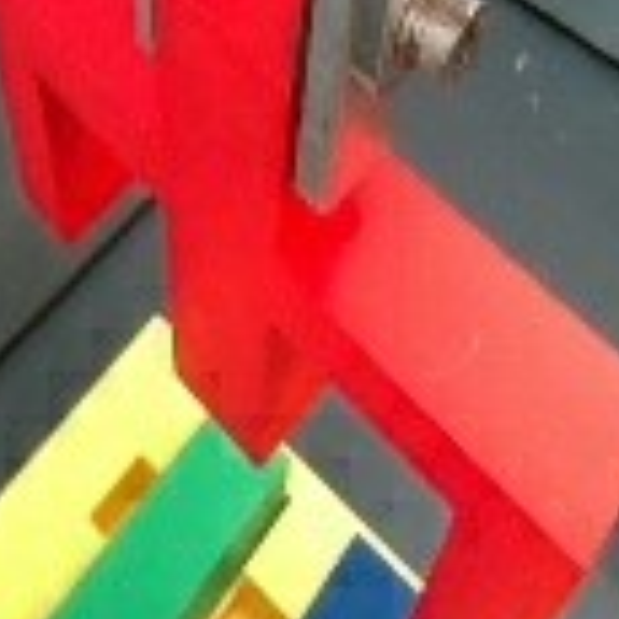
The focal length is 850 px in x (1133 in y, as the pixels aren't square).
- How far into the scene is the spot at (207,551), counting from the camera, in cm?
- 33.7 centimeters.
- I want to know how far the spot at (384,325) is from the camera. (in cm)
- The spot at (384,325) sits about 15.7 centimeters away.
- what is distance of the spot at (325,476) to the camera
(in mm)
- 446 millimeters.
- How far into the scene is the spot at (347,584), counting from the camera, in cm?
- It's roughly 33.6 centimeters from the lens.
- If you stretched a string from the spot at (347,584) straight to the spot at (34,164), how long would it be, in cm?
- 18.0 centimeters
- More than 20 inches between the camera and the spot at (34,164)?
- no
